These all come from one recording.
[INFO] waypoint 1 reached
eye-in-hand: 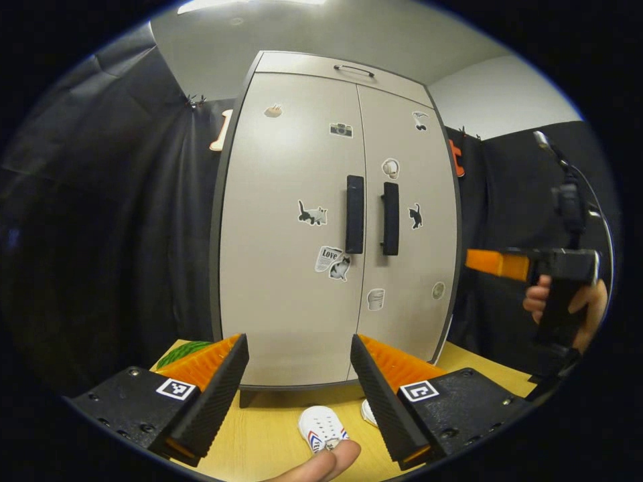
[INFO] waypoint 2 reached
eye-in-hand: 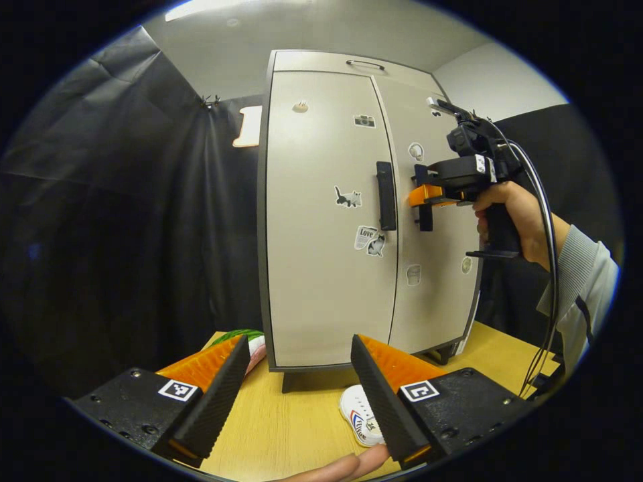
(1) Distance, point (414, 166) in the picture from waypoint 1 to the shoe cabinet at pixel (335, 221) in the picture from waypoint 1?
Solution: Approximately 0.223 meters.
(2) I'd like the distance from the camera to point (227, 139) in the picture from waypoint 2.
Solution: 0.830 meters.
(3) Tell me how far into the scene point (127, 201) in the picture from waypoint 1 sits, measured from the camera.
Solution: It's about 0.456 meters away.
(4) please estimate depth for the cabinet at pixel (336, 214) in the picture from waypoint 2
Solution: Roughly 0.369 meters.
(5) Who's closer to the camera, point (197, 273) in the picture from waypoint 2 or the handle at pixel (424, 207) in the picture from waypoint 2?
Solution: The closer one is the handle at pixel (424, 207) in the picture from waypoint 2.
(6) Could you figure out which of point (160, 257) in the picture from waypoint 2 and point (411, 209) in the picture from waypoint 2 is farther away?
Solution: Probably point (160, 257) in the picture from waypoint 2.
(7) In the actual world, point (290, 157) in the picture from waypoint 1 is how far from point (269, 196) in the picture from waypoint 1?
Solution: Looks like 0.085 meters.
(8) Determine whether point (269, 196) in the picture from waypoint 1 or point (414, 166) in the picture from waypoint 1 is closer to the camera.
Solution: Point (269, 196) in the picture from waypoint 1 is nearer.
